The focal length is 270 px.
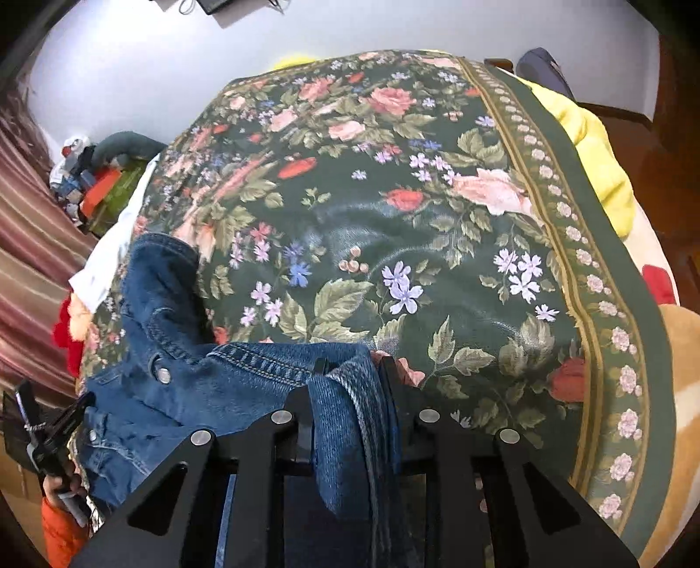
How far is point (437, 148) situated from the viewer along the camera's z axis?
0.172m

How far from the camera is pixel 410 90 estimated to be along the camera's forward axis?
22.1 centimetres

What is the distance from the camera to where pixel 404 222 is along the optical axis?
0.140 metres

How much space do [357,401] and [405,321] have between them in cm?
5.1

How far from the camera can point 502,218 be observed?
0.414 ft

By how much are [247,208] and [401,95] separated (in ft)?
0.644

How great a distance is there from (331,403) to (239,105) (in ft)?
1.783

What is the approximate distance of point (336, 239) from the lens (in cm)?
15.1

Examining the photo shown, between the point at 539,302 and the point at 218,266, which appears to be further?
the point at 218,266

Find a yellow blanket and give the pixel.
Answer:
(591, 144)

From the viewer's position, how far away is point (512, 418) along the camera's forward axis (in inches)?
3.40

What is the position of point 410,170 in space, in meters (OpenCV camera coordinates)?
(0.038, -0.083, 0.161)

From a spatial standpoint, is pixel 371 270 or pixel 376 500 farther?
pixel 371 270

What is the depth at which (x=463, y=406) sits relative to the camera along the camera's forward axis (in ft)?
0.323

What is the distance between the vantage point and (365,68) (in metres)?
0.302

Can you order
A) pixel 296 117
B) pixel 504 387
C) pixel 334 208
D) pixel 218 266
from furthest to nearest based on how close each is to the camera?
pixel 296 117, pixel 218 266, pixel 334 208, pixel 504 387

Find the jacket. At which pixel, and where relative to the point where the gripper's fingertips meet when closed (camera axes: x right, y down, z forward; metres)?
(210, 385), offset (-0.084, 0.016, 0.006)

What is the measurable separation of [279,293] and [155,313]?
0.088m

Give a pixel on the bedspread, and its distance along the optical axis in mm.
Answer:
[394,219], 142 mm

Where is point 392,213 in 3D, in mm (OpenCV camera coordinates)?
(22, -46, 144)
